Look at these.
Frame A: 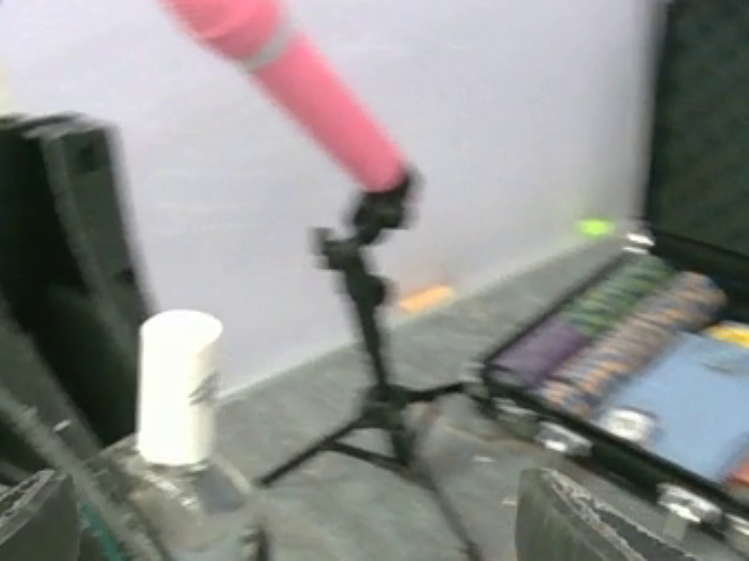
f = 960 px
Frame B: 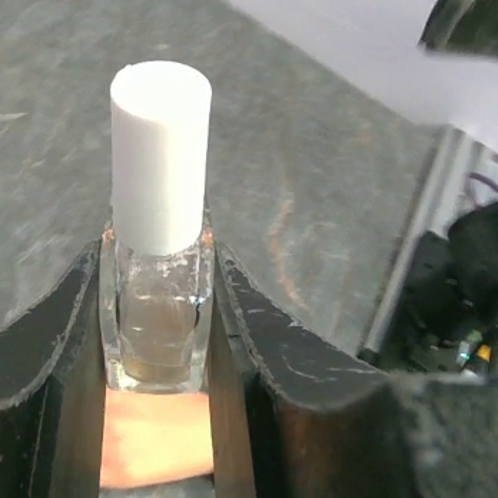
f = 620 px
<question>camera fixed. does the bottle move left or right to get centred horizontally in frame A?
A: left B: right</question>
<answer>B</answer>
